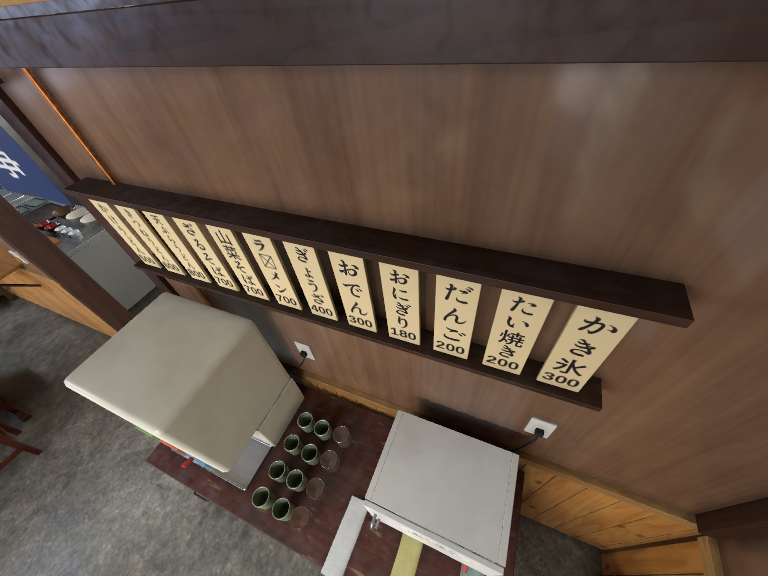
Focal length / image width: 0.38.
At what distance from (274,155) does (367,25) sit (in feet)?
1.018

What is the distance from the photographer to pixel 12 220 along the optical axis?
6.046 ft

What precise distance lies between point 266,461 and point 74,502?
173.6 centimetres

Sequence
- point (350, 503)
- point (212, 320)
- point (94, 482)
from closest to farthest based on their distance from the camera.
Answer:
point (212, 320) → point (350, 503) → point (94, 482)

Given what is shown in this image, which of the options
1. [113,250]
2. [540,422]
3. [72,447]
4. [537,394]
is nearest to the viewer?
[537,394]

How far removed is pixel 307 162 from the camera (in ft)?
1.962

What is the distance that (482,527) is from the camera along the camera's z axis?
2.805 ft

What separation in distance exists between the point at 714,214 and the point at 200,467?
1.741 m

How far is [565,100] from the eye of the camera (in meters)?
0.379

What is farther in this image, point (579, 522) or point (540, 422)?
point (579, 522)

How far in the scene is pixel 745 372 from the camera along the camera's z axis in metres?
0.549

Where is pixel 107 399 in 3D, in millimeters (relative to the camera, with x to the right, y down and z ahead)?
(-786, 317, 891)

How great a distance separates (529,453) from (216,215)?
1277 mm

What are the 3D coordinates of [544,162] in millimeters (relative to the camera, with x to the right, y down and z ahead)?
(223, -175, 436)

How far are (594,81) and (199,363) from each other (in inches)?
43.01

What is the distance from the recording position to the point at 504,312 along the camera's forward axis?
0.594 metres

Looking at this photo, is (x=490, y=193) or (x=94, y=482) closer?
(x=490, y=193)

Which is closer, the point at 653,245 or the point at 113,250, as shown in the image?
the point at 653,245

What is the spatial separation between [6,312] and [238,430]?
4.070 m

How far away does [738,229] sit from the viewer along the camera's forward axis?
1.323 ft

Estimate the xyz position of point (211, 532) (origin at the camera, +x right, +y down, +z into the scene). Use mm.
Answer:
(-1000, 1417, 1816)

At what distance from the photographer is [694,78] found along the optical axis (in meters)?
0.325

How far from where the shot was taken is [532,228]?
51.4 centimetres
